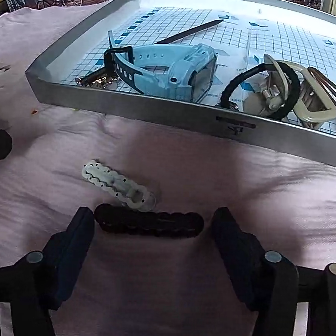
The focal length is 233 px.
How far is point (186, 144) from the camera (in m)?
0.145
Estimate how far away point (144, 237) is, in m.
0.109
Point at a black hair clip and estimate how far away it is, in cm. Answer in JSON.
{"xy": [150, 223], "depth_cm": 11.0}
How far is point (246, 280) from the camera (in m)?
0.069
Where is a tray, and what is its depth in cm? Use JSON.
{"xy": [308, 138], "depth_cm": 11.1}
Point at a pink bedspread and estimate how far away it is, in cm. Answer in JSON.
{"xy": [288, 210], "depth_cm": 10.5}
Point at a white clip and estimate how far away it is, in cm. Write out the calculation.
Position in the image: (119, 186)
Opposite edges: (113, 197), (125, 175)
Size in the image = √((125 - 113)² + (197 - 175)²) = 25 px
Real size ≈ 1.4 cm
Depth = focal length · real size / size in the image = 233 · 1.4 / 25 = 13.0 cm
